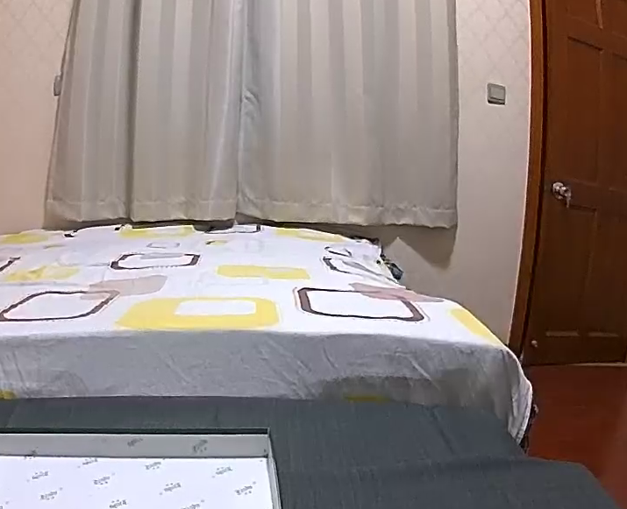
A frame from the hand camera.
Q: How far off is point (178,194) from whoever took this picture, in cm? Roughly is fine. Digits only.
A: 209
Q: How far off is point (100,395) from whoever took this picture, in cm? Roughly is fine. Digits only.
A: 74
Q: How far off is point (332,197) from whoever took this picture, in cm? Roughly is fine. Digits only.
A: 213
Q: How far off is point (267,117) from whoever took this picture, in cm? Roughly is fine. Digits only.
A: 207
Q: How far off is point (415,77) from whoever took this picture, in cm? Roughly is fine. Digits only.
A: 212
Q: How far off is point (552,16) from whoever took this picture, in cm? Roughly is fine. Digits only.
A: 218
